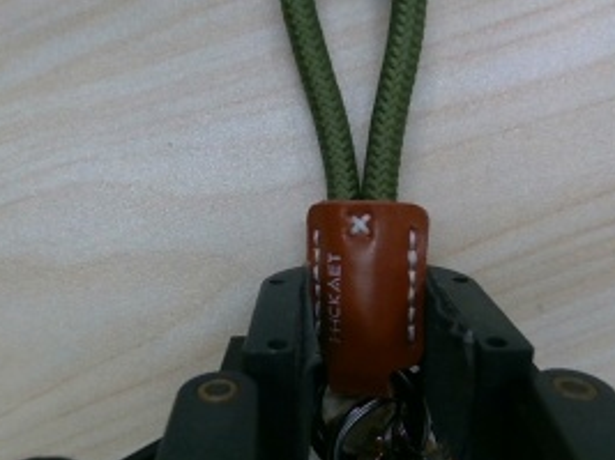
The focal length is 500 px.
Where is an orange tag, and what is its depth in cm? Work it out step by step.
Location: (367, 233)
Edge pixels: (367, 201), (367, 394)
Size in pixels = 394 - 201 = 193 px
Actual size ~ 3.5 cm
Distance = focal length * actual size / size in pixels = 500 * 3.5 / 193 = 9.1 cm
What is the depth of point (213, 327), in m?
0.12
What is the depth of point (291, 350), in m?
0.07
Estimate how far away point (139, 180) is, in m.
0.12
